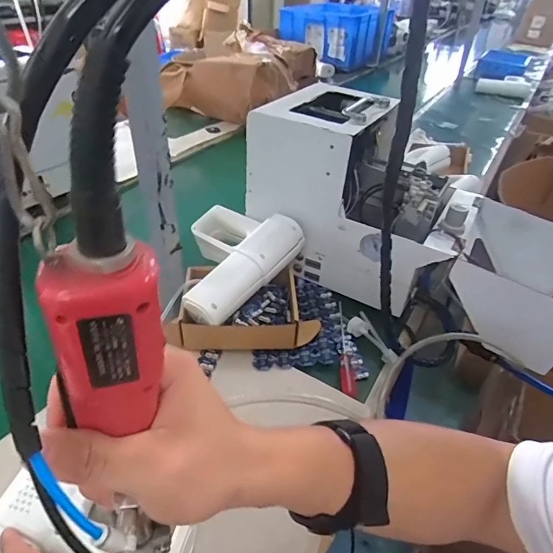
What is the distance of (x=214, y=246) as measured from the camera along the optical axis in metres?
0.671

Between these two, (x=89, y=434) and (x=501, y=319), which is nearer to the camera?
(x=89, y=434)

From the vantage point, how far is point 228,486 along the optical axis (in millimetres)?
209

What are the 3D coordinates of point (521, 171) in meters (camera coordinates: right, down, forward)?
(0.959, -0.411, 1.638)

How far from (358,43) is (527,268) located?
5.912 feet

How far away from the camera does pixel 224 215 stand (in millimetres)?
714

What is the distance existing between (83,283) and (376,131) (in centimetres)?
70.3

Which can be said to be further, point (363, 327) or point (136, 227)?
point (363, 327)

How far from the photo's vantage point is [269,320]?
23.86 inches

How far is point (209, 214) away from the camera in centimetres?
70.7

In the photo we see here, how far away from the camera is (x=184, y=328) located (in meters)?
0.563

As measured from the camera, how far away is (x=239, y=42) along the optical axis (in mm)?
1411

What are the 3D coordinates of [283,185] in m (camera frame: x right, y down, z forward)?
(0.011, -0.141, 0.649)

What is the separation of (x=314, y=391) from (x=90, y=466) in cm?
40.6

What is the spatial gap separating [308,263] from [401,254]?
0.168m

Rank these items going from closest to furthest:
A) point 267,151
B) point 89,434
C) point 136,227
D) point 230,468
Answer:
point 89,434, point 230,468, point 136,227, point 267,151

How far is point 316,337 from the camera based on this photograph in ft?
2.061

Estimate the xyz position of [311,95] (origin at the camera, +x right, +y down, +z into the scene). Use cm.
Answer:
(6.1, -31.3, 72.2)

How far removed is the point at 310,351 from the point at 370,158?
0.323 m

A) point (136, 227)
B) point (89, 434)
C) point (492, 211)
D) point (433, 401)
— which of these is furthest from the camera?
point (433, 401)

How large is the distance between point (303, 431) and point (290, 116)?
1.527 ft

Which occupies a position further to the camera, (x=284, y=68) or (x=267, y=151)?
(x=284, y=68)

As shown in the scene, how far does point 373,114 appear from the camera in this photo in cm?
64.7
